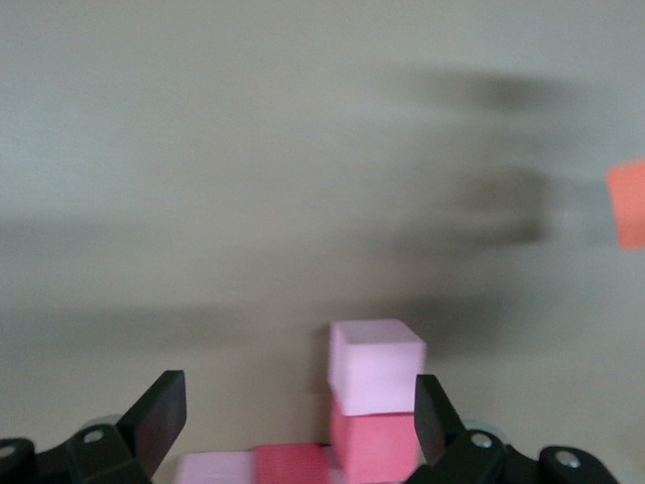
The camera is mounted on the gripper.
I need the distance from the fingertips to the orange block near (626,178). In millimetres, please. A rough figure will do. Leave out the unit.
298
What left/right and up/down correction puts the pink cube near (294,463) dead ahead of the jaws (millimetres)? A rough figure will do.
17 to the left, 146 down
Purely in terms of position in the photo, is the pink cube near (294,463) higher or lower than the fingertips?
lower
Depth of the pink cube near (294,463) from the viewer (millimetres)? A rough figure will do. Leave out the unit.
345
